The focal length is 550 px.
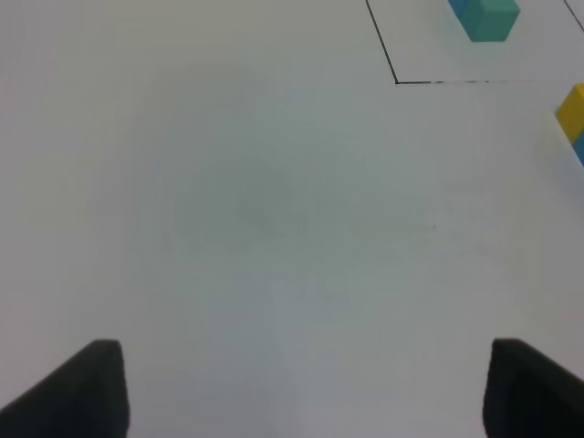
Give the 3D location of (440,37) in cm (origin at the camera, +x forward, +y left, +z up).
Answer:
(57.6, -15.4, 18.3)

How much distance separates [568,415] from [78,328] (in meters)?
0.33

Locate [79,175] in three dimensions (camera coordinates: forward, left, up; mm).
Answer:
(434, 164, 31)

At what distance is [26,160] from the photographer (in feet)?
1.44

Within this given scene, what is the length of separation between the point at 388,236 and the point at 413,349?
0.291ft

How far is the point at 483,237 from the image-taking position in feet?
1.39

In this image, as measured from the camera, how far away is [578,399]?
88mm

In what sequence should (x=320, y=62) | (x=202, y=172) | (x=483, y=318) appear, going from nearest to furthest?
1. (x=483, y=318)
2. (x=202, y=172)
3. (x=320, y=62)

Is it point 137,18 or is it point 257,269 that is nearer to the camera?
point 257,269

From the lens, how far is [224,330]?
36.3 cm

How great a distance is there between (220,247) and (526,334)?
0.719 feet

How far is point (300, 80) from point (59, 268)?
27.0 cm

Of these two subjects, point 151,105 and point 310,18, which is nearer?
point 151,105

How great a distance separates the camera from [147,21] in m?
0.56

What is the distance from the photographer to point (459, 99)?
1.700 feet

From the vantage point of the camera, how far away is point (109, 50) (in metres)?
0.53

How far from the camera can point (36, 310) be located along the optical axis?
0.36 m

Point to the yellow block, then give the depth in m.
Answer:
(573, 109), 0.501 m
